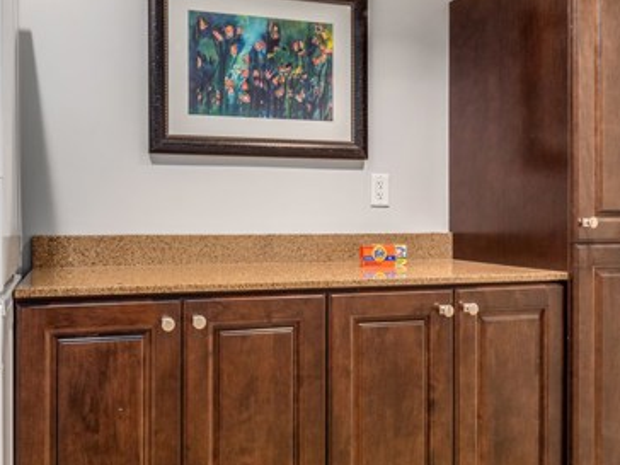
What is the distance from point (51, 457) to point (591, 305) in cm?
154

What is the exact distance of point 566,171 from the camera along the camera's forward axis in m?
1.87

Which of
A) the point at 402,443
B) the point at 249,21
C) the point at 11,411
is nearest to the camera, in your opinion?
the point at 11,411

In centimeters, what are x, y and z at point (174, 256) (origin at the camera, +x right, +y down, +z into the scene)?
(-46, 8, 204)

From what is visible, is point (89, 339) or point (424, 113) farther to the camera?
point (424, 113)

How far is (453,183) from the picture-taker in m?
2.43

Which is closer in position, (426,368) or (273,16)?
(426,368)

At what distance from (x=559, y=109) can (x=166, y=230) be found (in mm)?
1284

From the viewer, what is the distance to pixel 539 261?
1.99 meters

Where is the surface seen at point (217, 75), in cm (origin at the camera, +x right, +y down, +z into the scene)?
(-32, -54, 210)

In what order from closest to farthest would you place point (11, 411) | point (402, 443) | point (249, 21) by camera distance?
point (11, 411) < point (402, 443) < point (249, 21)

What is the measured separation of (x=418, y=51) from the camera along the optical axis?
2.42 meters

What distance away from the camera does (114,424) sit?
1428 millimetres

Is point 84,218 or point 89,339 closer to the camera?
point 89,339

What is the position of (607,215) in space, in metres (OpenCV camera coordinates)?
(0.87, -0.05, 1.91)

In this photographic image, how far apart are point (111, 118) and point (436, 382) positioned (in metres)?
1.31

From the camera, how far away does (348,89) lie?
7.51 ft

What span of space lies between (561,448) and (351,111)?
50.9 inches

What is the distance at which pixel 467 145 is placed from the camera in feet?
7.69

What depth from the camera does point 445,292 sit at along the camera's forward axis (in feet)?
5.73

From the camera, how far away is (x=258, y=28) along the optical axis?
2.16 m

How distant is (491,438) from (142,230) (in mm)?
1251

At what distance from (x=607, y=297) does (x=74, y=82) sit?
1.78 meters
